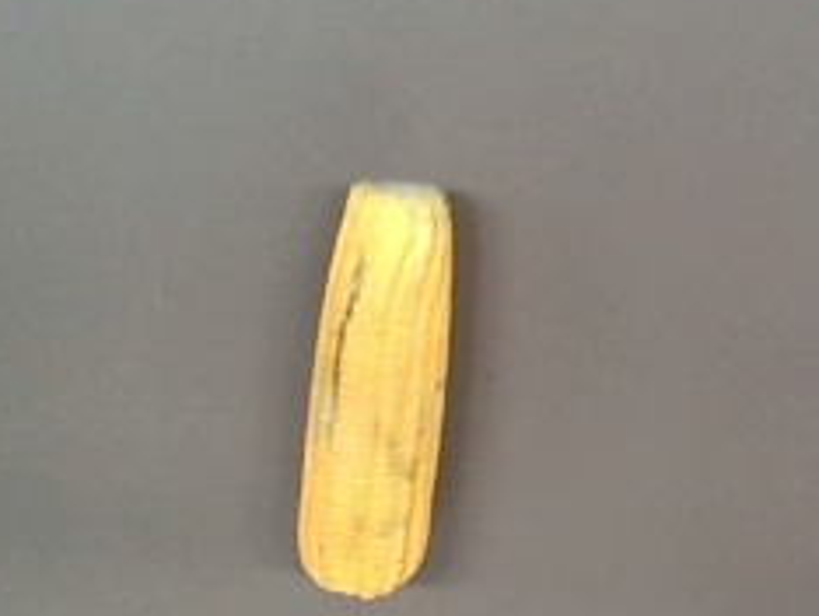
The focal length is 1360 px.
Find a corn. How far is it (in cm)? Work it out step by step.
Pixel: (386, 302)
Endpoints: (357, 597), (398, 186)
Size in pixels = sqrt((398 - 357)^2 + (597 - 186)^2) = 413 px
True size ≈ 15.3 cm
Depth = focal length * true size / size in pixels = 1360 * 15.3 / 413 = 50.4 cm
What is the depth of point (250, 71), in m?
0.501
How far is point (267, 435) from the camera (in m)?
0.542
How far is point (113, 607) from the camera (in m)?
0.568
